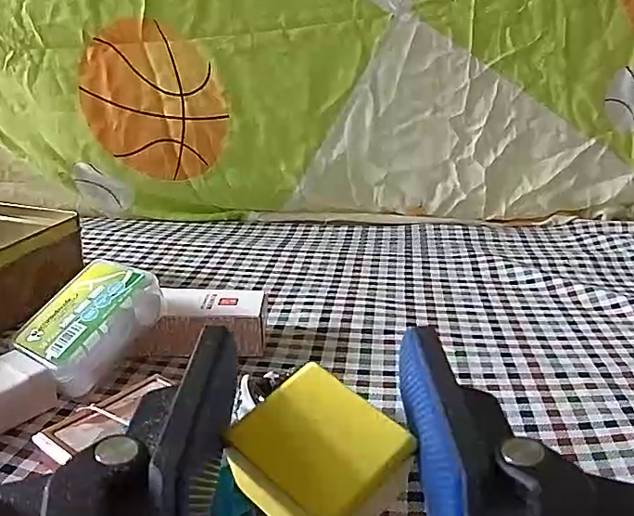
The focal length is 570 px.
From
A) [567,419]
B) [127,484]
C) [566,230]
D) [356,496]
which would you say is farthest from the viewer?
[566,230]

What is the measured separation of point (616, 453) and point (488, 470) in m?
0.184

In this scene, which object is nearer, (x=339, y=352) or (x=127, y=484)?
(x=127, y=484)

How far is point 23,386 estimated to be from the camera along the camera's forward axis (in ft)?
0.764

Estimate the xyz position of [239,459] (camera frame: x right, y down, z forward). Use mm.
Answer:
(-14, 37, 100)

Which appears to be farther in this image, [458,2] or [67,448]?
[458,2]

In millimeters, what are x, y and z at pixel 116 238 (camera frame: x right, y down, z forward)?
(-190, -16, 519)

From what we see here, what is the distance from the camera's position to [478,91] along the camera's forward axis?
1.680 feet

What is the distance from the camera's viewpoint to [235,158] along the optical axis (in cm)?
53.3

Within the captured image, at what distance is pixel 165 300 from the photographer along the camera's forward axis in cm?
32.0

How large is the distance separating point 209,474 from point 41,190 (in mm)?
571

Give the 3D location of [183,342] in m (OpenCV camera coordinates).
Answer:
(-0.074, 0.048, 0.308)

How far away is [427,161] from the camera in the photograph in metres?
0.535

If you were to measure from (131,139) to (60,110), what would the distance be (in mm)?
83

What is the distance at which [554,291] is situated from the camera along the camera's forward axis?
1.309 feet

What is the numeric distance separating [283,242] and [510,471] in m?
0.451

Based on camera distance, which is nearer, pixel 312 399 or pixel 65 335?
pixel 312 399

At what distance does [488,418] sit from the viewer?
0.090 meters

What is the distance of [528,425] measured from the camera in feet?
0.804

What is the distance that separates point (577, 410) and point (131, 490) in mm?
240

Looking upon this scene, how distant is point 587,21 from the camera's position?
19.24 inches

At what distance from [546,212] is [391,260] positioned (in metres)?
0.193

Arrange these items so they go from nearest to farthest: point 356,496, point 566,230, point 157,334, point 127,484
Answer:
point 127,484, point 356,496, point 157,334, point 566,230
